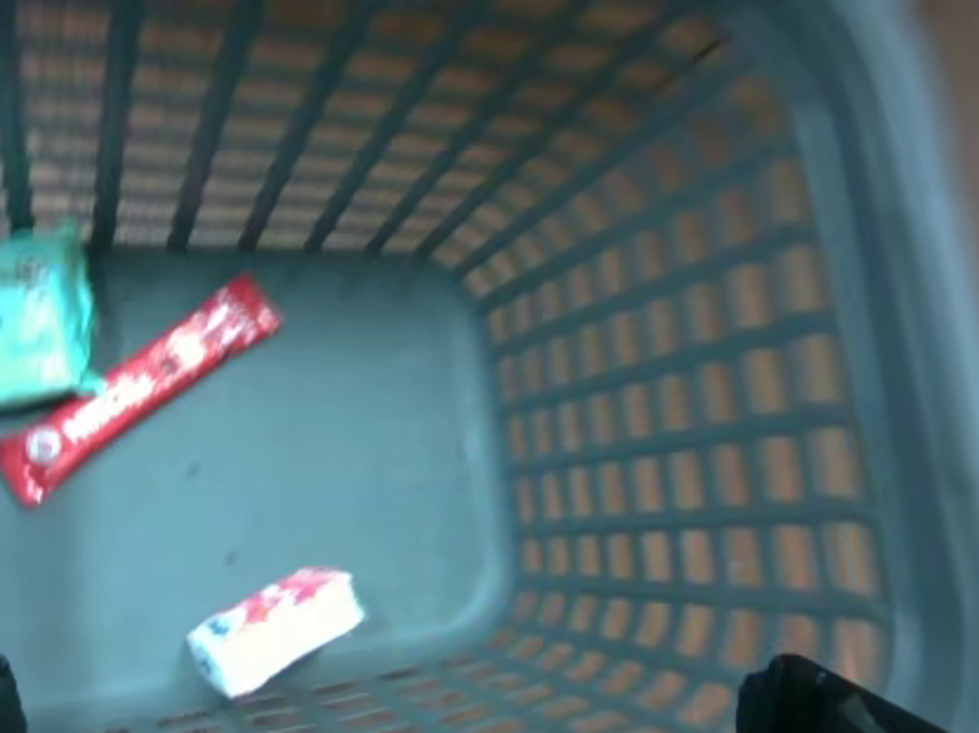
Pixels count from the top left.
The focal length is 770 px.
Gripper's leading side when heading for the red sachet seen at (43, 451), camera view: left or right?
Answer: Left
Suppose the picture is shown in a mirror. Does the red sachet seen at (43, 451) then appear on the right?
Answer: Yes
